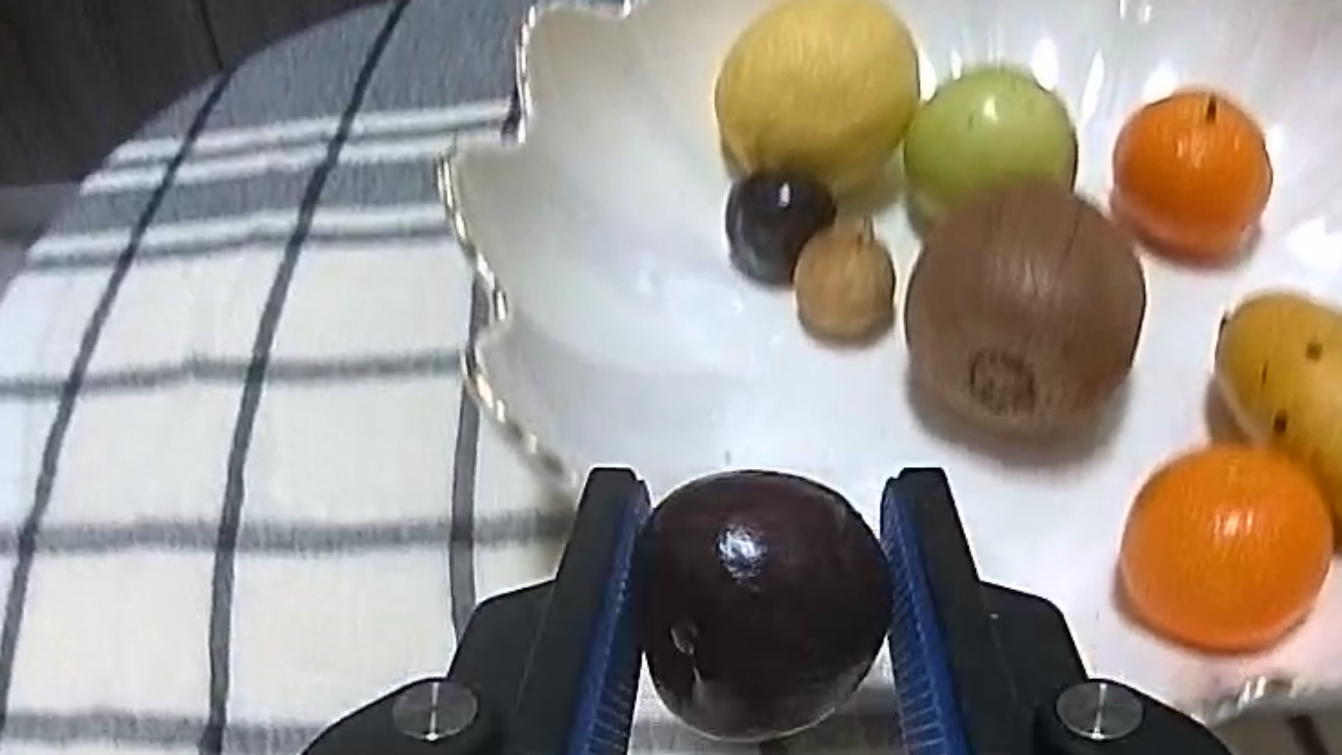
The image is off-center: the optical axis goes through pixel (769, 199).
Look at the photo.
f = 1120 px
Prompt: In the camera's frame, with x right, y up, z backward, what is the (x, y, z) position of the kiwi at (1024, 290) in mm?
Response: (57, -15, -238)

